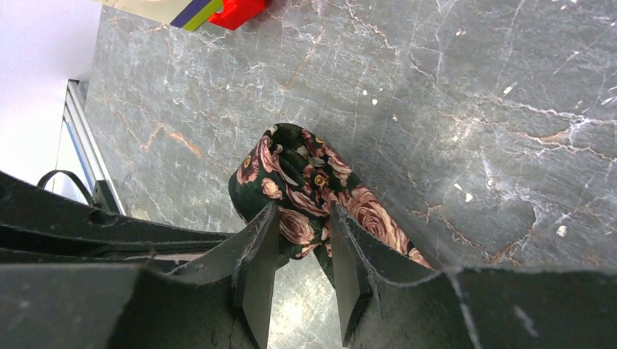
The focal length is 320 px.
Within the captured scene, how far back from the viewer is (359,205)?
0.152 m

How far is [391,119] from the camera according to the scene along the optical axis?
14.7 centimetres

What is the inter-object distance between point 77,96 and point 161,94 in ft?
0.976

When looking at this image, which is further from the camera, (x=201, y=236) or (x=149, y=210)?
(x=149, y=210)

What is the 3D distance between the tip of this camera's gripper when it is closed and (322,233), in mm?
15

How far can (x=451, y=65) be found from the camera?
128 millimetres

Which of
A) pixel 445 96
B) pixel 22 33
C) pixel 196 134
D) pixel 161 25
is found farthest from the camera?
pixel 22 33

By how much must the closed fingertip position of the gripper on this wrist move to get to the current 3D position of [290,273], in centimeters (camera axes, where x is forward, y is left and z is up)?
(4.8, 0.9, -4.5)

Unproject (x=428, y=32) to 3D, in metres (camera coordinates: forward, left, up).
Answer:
(0.133, -0.052, 0.061)

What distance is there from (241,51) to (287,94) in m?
0.055

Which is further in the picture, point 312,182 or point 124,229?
point 312,182

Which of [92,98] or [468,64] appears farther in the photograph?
[92,98]

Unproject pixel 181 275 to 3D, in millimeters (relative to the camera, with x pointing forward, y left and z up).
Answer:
(69, 28, -22)

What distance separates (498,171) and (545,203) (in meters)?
0.019

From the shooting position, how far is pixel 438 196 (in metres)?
0.135

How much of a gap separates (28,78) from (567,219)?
2.090 feet

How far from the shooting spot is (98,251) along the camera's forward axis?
115mm

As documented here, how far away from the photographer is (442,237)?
135 mm

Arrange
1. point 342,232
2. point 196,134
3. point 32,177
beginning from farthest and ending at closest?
1. point 32,177
2. point 196,134
3. point 342,232

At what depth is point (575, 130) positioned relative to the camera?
104 millimetres

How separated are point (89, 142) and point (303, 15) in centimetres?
42.1

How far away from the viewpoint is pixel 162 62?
0.293 meters

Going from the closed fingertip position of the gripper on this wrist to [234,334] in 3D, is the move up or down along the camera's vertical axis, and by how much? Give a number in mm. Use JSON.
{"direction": "down", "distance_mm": 17}

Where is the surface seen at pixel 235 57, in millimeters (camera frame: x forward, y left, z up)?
(221, 50, 84)

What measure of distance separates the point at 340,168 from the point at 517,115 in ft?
0.255

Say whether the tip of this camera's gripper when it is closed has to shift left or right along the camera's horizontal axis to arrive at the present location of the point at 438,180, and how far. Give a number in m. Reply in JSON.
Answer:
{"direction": "right", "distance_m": 0.058}

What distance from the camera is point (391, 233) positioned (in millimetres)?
142
